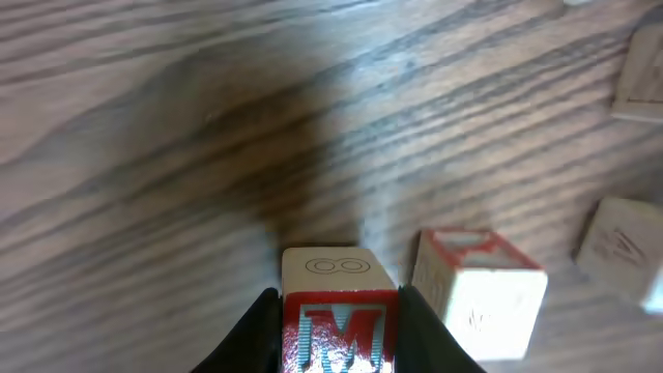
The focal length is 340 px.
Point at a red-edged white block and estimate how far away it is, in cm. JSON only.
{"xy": [479, 292], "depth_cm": 9.8}
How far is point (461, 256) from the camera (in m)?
0.105
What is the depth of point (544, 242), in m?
0.132
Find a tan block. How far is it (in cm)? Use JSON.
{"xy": [622, 247], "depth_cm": 11.8}
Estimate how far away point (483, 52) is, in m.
0.108
